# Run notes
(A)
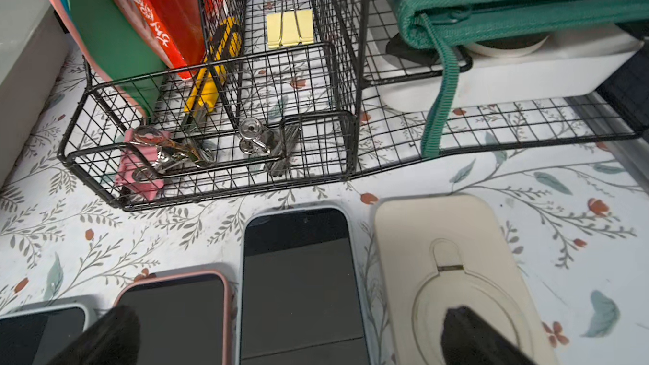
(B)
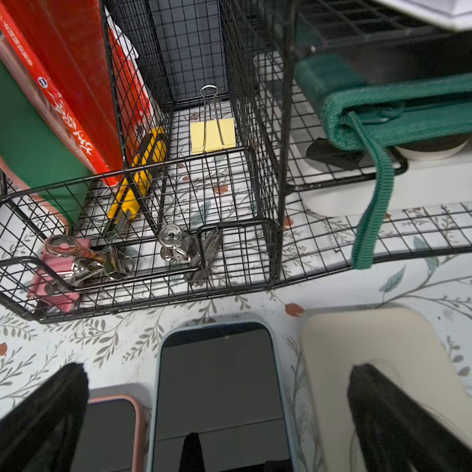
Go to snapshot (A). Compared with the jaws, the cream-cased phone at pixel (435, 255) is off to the right.
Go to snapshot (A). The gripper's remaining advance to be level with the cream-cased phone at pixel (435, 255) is 9 centimetres.
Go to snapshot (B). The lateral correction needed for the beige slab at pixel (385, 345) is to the right.
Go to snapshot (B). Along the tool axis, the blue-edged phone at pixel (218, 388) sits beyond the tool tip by 4 centimetres.
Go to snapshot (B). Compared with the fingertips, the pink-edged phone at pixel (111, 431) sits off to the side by 6 centimetres left.
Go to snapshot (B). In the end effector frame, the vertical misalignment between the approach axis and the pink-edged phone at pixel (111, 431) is 8 centimetres down.
